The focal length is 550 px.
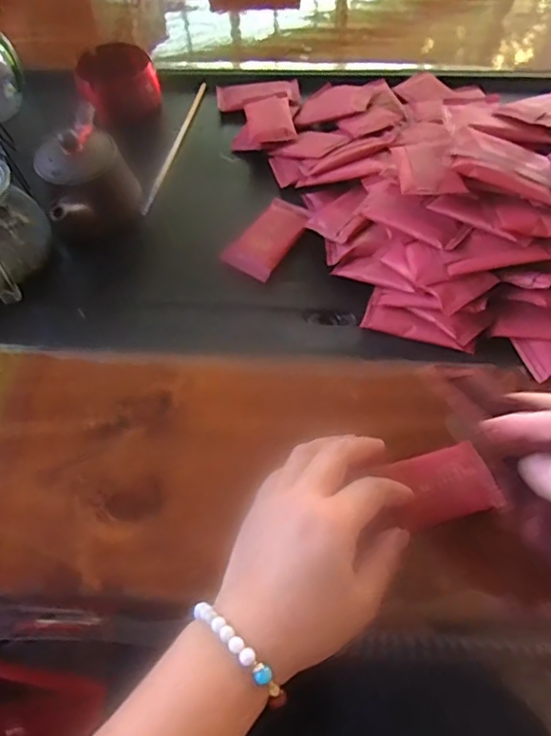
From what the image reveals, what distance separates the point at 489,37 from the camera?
0.673 meters

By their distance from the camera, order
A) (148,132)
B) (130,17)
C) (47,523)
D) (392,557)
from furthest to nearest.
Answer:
(130,17) → (148,132) → (47,523) → (392,557)

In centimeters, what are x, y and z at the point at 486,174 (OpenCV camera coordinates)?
(15.4, -14.1, 39.8)

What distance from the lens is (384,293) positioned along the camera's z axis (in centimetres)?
45.3

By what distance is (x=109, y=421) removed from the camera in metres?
0.408

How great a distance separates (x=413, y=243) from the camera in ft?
1.440

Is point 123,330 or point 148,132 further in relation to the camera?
point 148,132

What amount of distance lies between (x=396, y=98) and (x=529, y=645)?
0.537 meters

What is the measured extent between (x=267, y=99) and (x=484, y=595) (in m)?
0.517

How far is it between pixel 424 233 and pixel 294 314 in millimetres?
123

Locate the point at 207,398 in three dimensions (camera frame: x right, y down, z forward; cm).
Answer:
(-5.1, 2.3, 41.2)

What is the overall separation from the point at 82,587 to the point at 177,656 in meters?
0.101

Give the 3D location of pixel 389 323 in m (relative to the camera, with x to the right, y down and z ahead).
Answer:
(0.094, -0.036, 0.451)

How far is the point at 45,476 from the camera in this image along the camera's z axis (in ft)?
1.273

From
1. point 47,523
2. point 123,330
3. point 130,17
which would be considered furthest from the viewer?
point 130,17

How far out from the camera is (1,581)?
352 millimetres

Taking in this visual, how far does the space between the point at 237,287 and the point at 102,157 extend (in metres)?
0.165

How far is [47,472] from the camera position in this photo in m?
0.390

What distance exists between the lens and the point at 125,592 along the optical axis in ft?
1.129

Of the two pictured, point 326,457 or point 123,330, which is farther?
point 123,330

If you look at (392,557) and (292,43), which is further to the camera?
(292,43)

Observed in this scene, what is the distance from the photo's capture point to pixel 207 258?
0.508 metres

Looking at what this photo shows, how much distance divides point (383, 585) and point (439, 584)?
1.93 inches
